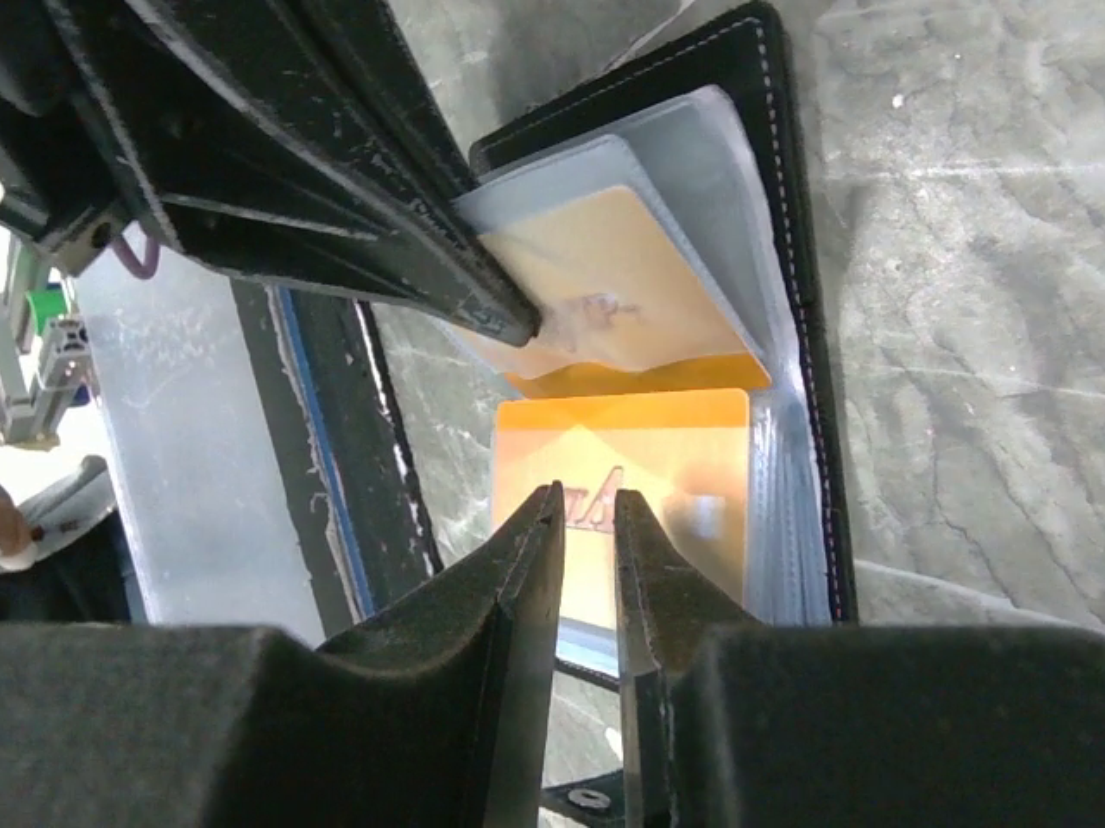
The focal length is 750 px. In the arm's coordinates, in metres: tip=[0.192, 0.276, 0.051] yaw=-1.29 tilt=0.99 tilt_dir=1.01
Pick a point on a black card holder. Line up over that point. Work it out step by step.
Black card holder: at (731, 56)
Going straight down, the gripper lands at: (661, 481)
Offset right in the picture ≈ 0.008 m
Offset up in the picture ≈ 0.087 m
Picture right, in the arm's axes = (cos(yaw), sin(yaw)) = (cos(-1.29), sin(-1.29)) = (0.277, -0.961)
Picture up, in the arm's axes = (-sin(yaw), cos(yaw)) = (0.961, 0.277)
Move = offset right × picture right + offset up × picture up = 0.008 × (0.277, -0.961) + 0.087 × (0.961, 0.277) = (0.086, 0.016) m
Goal = tip + move = (0.192, 0.276) + (0.086, 0.016) = (0.278, 0.292) m
Length of the move = √(0.086² + 0.016²) = 0.087 m
Lined up before moving (within 0.02 m)? 0.087 ≥ 0.02, so no
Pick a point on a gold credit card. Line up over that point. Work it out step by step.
Gold credit card: at (658, 444)
Going straight down, the gripper lands at: (661, 481)
Offset right in the picture ≈ -0.002 m
Offset up in the picture ≈ 0.008 m
Picture right, in the arm's axes = (cos(yaw), sin(yaw)) = (cos(-1.29), sin(-1.29)) = (0.277, -0.961)
Picture up, in the arm's axes = (-sin(yaw), cos(yaw)) = (0.961, 0.277)
Move = offset right × picture right + offset up × picture up = -0.002 × (0.277, -0.961) + 0.008 × (0.961, 0.277) = (0.007, 0.004) m
Goal = tip + move = (0.192, 0.276) + (0.007, 0.004) = (0.199, 0.280) m
Length of the move = √(0.007² + 0.004²) = 0.008 m
Lined up before moving (within 0.02 m)? 0.008 < 0.02, so yes
